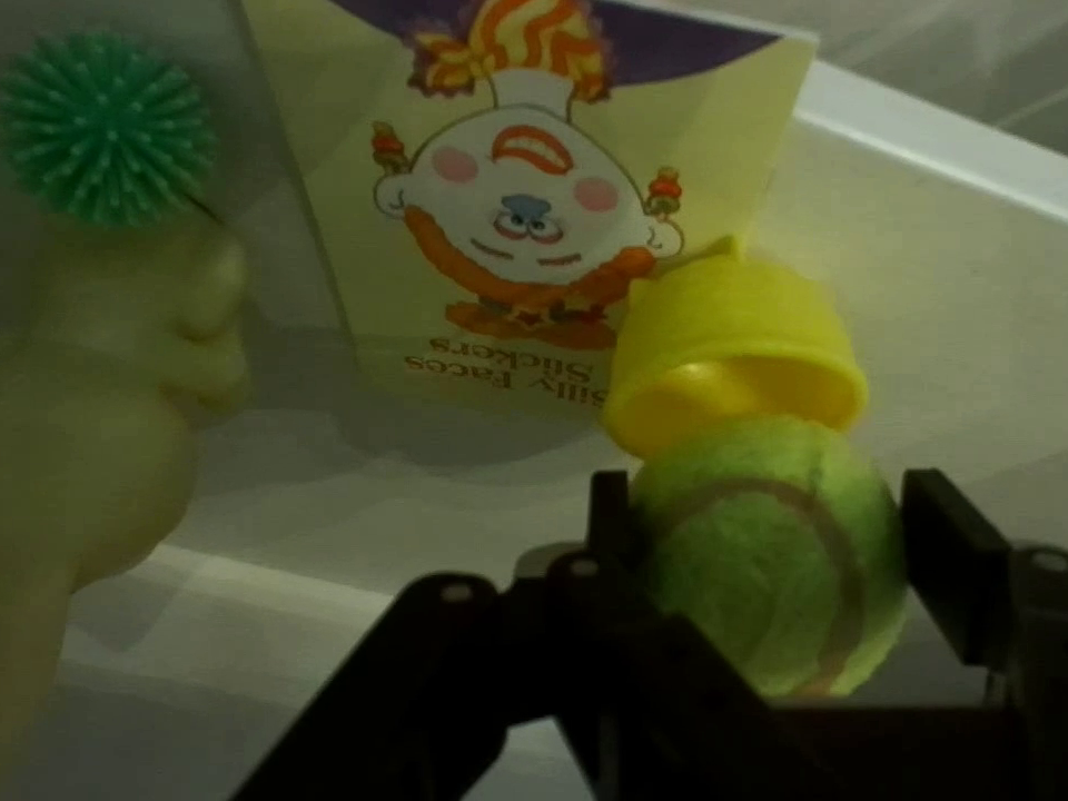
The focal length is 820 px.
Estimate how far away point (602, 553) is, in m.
0.128
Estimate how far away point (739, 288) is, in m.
0.175
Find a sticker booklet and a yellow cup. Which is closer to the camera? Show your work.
Sticker booklet: pixel (528, 224), depth ≈ 18.8 cm
Yellow cup: pixel (734, 335), depth ≈ 16.2 cm
Compare the depths: 16.2 < 18.8
Closer to the camera: yellow cup
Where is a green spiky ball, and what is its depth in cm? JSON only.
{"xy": [106, 128], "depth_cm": 15.4}
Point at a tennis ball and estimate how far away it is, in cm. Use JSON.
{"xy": [768, 556], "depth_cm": 13.8}
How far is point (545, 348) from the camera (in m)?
0.233
